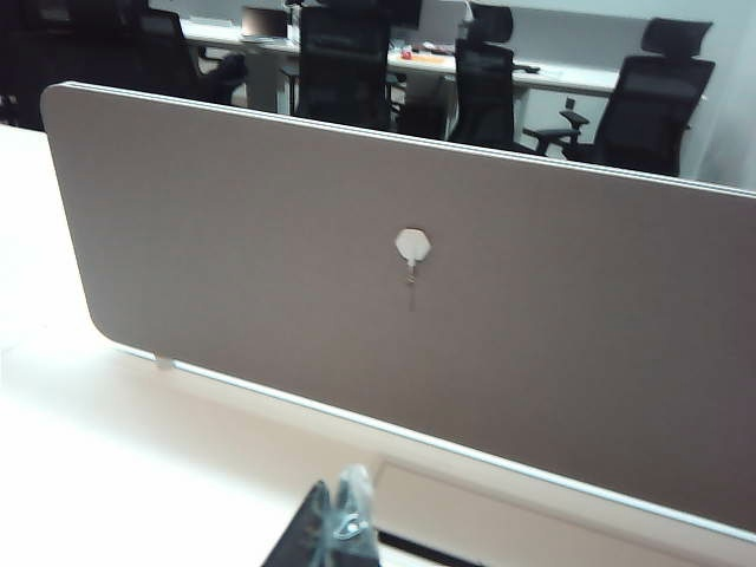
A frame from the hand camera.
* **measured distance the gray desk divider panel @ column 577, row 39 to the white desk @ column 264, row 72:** 190 cm
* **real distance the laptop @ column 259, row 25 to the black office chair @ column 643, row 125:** 226 cm
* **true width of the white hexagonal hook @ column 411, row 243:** 3 cm
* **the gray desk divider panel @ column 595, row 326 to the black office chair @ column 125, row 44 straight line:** 217 cm
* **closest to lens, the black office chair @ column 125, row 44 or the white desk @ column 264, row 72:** The black office chair
